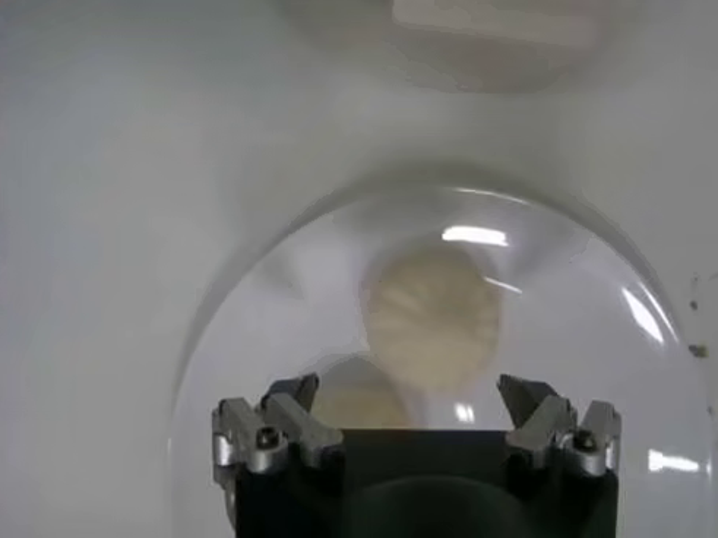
1. How far apart, point to point, are the spot at pixel (462, 313) and the spot at pixel (294, 241)?
(A) 45cm
(B) 11cm
(C) 5cm
(D) 22cm
B
2. For this image, determine the depth of the spot at pixel (149, 214).
(A) 4cm
(B) 16cm
(C) 30cm
(D) 8cm
C
3. Is the camera more than 60cm away from the spot at pixel (224, 291)?
(A) No
(B) Yes
A
4. Looking at this photo, what's the depth of the spot at pixel (462, 313)?
(A) 3cm
(B) 6cm
(C) 14cm
(D) 29cm
D
5. please estimate depth for the spot at pixel (60, 192)
(A) 31cm
(B) 67cm
(C) 325cm
(D) 148cm
A
6. How far off is the spot at pixel (644, 247) from whoever took this picture?
(A) 65cm
(B) 7cm
(C) 14cm
(D) 31cm
D
7. The spot at pixel (189, 475) and the spot at pixel (224, 291): distance?
(A) 11cm
(B) 16cm
(C) 23cm
(D) 33cm
A
